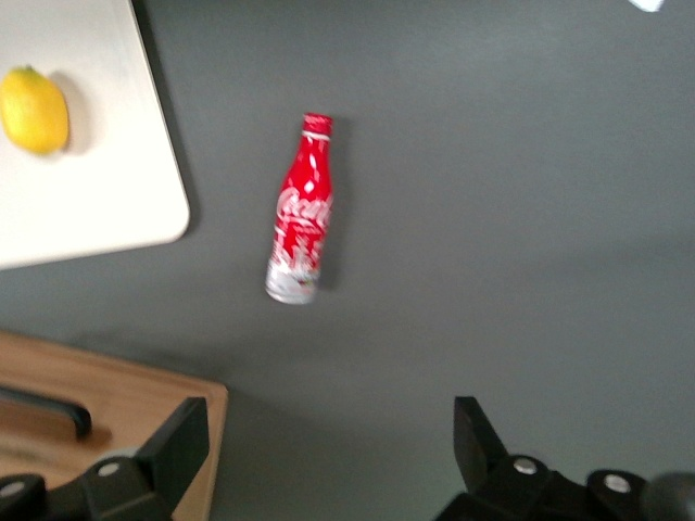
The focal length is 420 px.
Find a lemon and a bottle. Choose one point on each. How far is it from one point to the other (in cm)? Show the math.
Lemon: pixel (33, 102), depth ≈ 39.0 cm
Bottle: pixel (305, 201), depth ≈ 39.8 cm
Difference across the image ≈ 27.2 cm
Depth difference = 39.8 - 39.0 = 0.8 cm
Total distance = √(difference across the image² + depth difference²) = √(27.2² + 0.8²) = 27.2 cm
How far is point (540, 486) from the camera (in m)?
0.09
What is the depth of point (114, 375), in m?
0.49
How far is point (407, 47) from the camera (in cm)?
39.7
